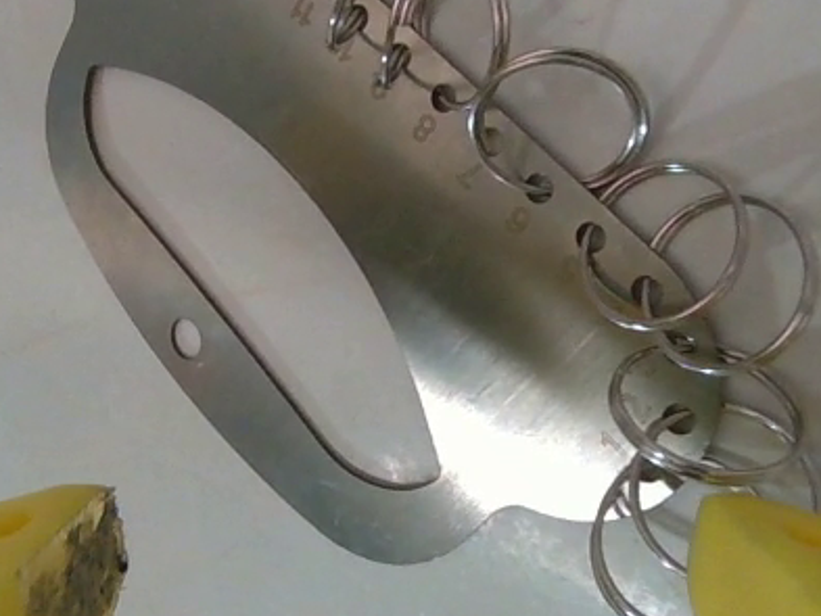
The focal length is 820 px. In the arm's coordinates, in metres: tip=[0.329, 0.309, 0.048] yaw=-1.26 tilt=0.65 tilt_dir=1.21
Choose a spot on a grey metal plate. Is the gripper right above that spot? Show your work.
Grey metal plate: pixel (186, 3)
Going straight down, the gripper lands at: (520, 446)
Gap right in the picture ≈ -0.065 m
Gap up in the picture ≈ 0.071 m
Picture right, in the arm's axes = (cos(yaw), sin(yaw)) = (cos(-1.26), sin(-1.26)) = (0.306, -0.952)
Picture up, in the arm's axes = (-sin(yaw), cos(yaw)) = (0.952, 0.306)
Move = gap right * picture right + gap up * picture up = -0.065 * (0.306, -0.952) + 0.071 * (0.952, 0.306) = (0.048, 0.084) m
Target = tip + move = (0.329, 0.309) + (0.048, 0.084) = (0.377, 0.393) m
Distance to move = sqrt(0.048^2 + 0.084^2) = 0.097 m
Lined up (within 0.02 m)? 0.097 >= 0.02, so no
